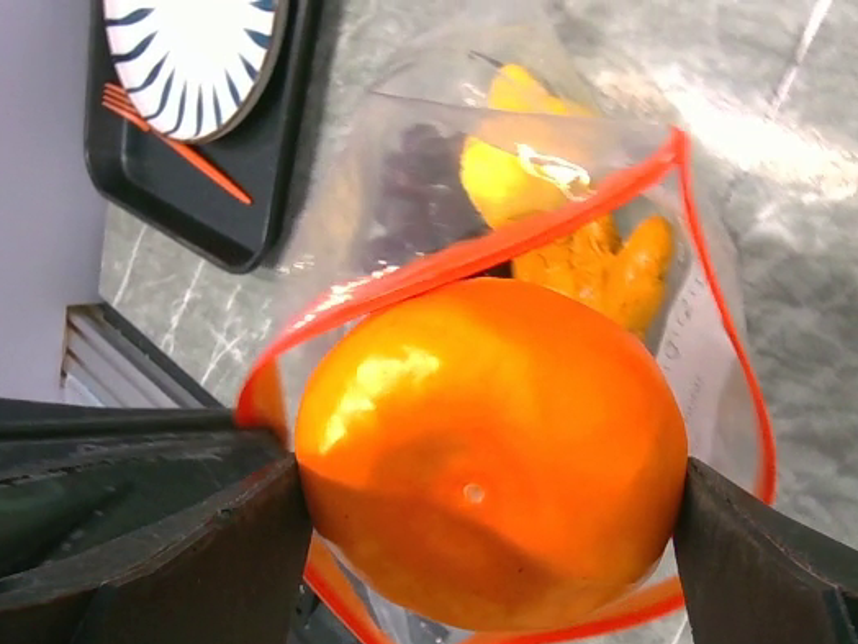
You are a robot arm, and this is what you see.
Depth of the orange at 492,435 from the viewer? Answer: 12.0 cm
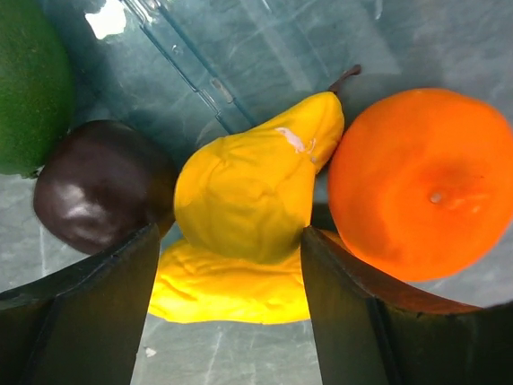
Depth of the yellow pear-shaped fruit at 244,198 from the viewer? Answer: 13.2 cm
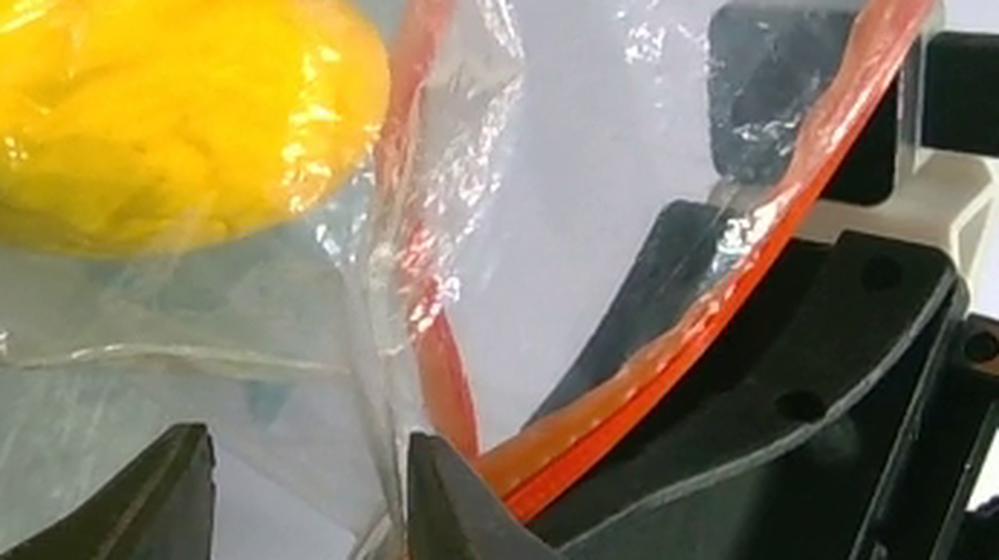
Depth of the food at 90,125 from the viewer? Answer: 13.0 cm
